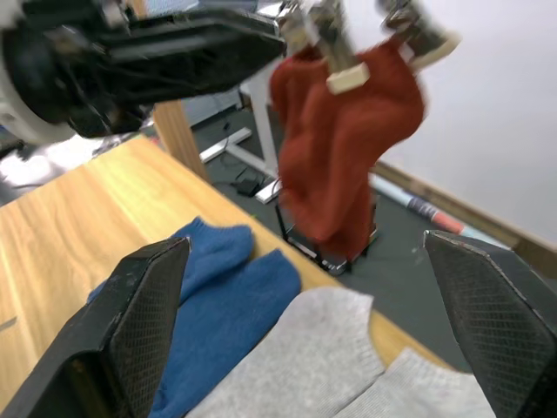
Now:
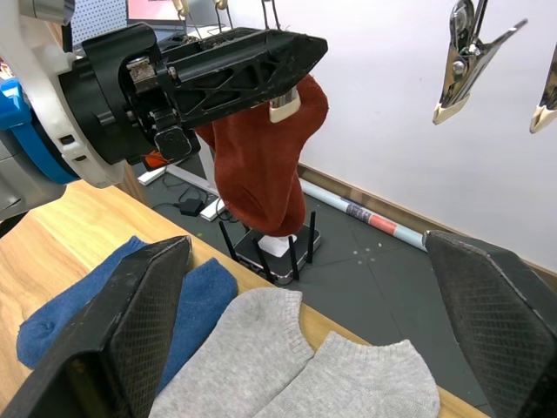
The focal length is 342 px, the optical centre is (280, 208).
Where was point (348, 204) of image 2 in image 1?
[410, 198]
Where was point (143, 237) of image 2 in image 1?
[205, 219]
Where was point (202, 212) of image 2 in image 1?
[257, 194]
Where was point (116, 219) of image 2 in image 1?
[180, 198]
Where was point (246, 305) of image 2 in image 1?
[311, 303]
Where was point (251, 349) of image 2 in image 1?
[315, 354]
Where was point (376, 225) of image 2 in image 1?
[440, 223]
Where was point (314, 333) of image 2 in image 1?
[385, 346]
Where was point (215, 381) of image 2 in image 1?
[274, 383]
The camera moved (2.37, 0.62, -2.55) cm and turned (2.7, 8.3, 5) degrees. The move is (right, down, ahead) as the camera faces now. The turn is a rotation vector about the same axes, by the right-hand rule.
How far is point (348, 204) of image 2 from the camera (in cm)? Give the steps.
Match in image 1: (410, 198)
Lens distortion: small
Without the rotation = (410, 198) rotated by (-2.7, -8.3, -5) degrees = (355, 206)
Parallax in x = 355 − 348 = 7 px, too small to triangulate
Depth by eye ≈ 127.8 cm
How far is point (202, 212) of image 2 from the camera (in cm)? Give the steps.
Match in image 1: (257, 194)
Lens distortion: small
Without the rotation = (257, 194) rotated by (-2.7, -8.3, -5) degrees = (206, 214)
Parallax in x = 206 − 202 = 4 px, too small to triangulate
Depth by eye ≈ 132.3 cm
